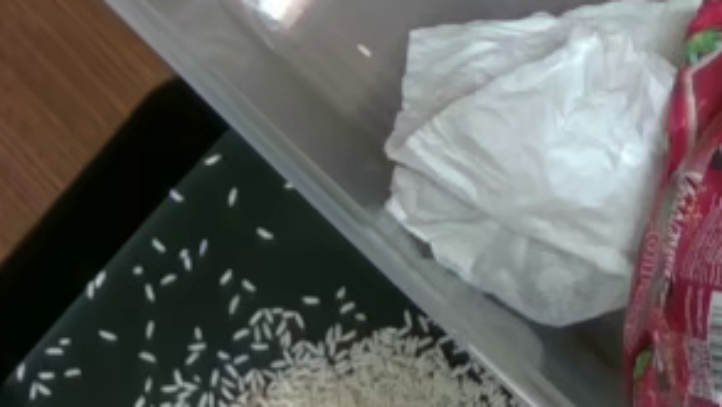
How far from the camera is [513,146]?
233mm

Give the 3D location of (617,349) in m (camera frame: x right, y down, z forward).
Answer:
(0.081, 0.046, 0.244)

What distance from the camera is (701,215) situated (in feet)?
0.709

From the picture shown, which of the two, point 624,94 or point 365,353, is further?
point 365,353

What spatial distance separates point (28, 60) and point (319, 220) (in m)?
0.147

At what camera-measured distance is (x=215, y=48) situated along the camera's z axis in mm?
327

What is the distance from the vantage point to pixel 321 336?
310 millimetres

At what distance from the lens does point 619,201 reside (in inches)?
9.01

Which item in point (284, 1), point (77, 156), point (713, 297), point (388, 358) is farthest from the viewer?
point (77, 156)

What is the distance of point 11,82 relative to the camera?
0.368m

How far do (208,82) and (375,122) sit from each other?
9.9 cm

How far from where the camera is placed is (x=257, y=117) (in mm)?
221

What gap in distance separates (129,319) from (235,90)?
14.5cm

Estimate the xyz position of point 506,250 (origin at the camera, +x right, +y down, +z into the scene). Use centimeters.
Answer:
(4.3, 1.4, 23.2)

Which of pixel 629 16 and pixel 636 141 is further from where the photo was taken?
pixel 629 16

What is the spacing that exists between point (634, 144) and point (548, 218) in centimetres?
3.4

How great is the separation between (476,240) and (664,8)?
0.104 m

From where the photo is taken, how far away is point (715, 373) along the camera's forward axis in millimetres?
220

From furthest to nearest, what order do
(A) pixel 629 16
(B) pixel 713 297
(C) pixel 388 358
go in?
(C) pixel 388 358
(A) pixel 629 16
(B) pixel 713 297

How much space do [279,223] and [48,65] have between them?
124mm

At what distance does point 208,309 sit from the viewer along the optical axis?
0.326m

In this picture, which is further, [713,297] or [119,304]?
[119,304]

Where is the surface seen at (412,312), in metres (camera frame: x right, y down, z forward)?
(0.020, 0.041, 0.301)
